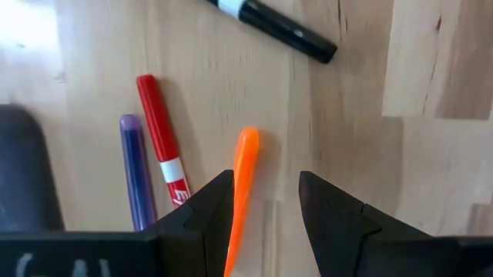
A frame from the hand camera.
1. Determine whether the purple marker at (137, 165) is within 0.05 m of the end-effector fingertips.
no
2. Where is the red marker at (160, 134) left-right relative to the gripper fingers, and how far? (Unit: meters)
left: 0.06 m
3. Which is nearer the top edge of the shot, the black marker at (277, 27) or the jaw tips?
the black marker at (277, 27)
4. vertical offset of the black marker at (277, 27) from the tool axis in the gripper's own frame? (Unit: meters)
up: 0.07 m
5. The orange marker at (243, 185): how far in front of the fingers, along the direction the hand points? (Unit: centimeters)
2 cm
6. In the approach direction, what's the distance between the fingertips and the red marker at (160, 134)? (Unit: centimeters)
3 cm
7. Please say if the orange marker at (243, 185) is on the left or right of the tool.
left
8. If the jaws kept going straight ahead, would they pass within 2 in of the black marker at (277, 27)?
no
